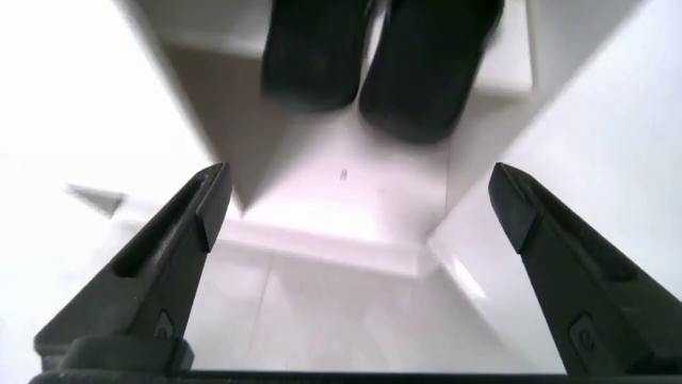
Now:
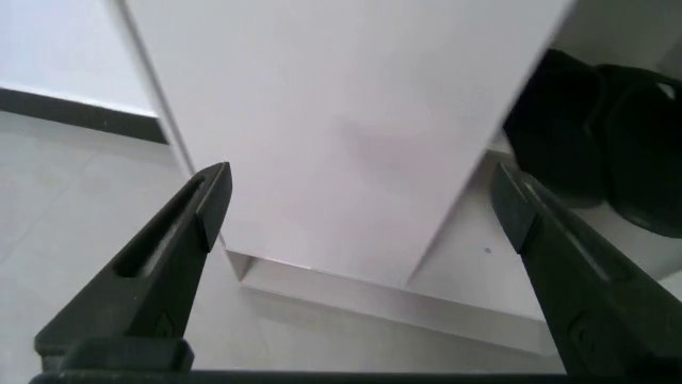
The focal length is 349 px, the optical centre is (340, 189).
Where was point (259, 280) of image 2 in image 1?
[129, 217]
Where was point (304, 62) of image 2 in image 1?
out of view
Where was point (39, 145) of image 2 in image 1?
out of view
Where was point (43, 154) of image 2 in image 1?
out of view
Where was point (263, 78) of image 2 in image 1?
out of view
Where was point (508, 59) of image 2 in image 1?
out of view
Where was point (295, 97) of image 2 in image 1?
out of view
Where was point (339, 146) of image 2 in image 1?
out of view
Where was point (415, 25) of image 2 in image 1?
out of view
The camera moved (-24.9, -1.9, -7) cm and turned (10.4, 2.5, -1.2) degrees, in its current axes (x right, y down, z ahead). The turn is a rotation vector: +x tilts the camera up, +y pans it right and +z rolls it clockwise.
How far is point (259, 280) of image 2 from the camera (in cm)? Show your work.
Match in image 1: (129, 217)
Lens distortion: small
Corrected for the turn = (129, 217) rotated by (-10.4, -2.5, 1.2) degrees = (99, 279)
Shift in x = 99 − 259 = -160 px
Pixels from centre = 99 − 340 = -241 px
Depth = (focal length × move right − pixels from centre × move ahead) ÷ shift = (349 × (-24.9) − (-241) × (-7)) ÷ (-160) = (-8690.1 − 1687) ÷ (-160) = -10377.1 ÷ (-160) = 64.9 cm
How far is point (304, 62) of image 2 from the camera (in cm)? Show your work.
Match in image 1: out of view, so can't triangulate
Estimated depth ≈ 25.3 cm
